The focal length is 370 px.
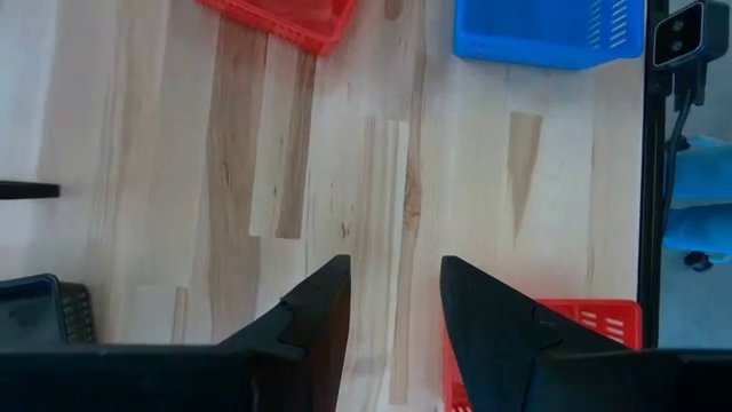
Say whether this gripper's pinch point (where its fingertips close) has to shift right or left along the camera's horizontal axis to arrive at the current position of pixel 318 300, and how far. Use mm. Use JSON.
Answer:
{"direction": "left", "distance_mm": 20}

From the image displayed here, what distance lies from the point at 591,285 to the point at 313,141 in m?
0.29

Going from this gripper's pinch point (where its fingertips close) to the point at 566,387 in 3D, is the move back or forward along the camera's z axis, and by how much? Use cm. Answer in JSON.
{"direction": "back", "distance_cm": 5.7}

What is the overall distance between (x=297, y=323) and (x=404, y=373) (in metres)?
0.29

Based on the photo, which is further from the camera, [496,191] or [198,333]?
[496,191]

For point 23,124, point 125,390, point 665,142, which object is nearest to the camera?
point 125,390

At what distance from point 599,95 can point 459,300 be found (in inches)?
14.27

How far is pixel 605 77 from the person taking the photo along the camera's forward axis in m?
0.36

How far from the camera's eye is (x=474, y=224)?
34.1cm

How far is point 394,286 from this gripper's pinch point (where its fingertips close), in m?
0.23

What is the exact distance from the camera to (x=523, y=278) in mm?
343

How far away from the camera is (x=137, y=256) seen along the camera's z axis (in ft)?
1.02

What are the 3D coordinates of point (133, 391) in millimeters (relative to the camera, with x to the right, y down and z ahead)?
(-22, 17, 35)

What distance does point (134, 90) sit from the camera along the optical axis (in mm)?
320

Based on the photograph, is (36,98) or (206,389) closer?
(206,389)

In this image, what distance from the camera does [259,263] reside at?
1.055 feet

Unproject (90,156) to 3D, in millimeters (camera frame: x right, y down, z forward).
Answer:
(-238, -46, 314)

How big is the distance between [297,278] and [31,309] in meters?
0.21

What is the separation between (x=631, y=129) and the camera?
0.36 m

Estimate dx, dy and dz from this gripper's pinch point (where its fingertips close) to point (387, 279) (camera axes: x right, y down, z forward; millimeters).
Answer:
(6, 44, 222)

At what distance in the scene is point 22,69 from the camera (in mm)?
312

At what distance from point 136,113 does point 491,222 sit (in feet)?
1.08

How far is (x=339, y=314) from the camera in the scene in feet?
0.27

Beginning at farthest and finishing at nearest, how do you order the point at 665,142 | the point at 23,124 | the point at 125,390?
the point at 665,142 > the point at 23,124 > the point at 125,390

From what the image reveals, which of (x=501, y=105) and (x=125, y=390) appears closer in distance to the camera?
(x=125, y=390)

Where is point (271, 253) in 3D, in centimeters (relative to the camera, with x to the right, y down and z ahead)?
(-8.5, 3.8, 32.3)

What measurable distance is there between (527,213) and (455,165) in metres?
0.08
